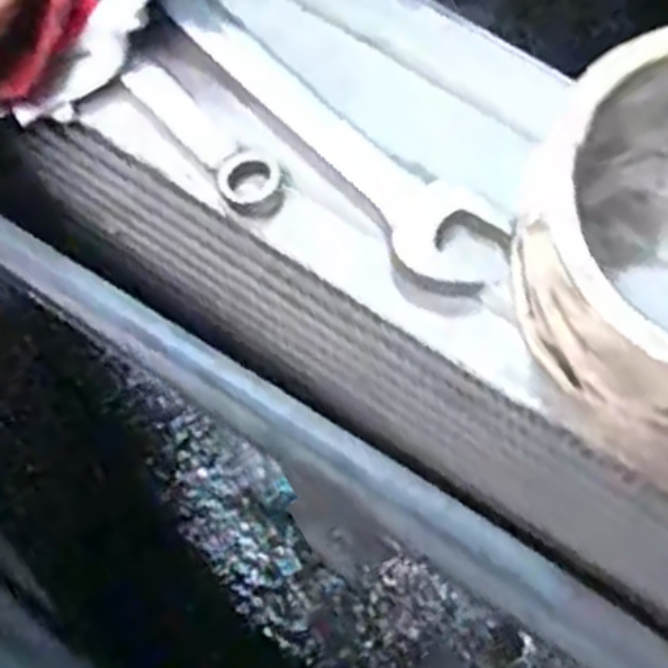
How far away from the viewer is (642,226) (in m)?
0.282

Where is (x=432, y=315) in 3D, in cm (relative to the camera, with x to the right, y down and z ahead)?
(2.6, -0.5, 27.6)

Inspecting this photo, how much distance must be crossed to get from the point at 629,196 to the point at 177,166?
0.405ft

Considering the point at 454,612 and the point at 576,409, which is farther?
the point at 454,612

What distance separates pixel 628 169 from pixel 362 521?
0.520 meters

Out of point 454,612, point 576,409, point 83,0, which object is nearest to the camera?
point 576,409

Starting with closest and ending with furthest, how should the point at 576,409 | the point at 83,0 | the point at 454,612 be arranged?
the point at 576,409 < the point at 83,0 < the point at 454,612

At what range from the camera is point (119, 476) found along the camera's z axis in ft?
2.573

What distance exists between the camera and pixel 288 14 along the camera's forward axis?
1.016 feet

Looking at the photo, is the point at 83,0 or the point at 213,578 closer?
the point at 83,0

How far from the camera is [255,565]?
770 millimetres

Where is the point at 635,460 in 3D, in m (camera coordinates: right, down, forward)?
(0.075, 0.031, 0.257)

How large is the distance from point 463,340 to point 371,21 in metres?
0.103

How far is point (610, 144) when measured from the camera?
0.268 m

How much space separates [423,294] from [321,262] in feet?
0.095

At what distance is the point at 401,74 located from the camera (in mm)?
302

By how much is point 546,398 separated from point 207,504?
0.551 metres

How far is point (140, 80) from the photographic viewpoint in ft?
0.972

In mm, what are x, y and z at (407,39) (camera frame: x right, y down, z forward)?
(22, -86, 306)

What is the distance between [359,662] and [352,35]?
0.532 meters

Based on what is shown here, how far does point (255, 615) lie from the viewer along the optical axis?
29.82 inches

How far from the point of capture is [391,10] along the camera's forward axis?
0.310 m

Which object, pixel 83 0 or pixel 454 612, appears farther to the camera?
pixel 454 612
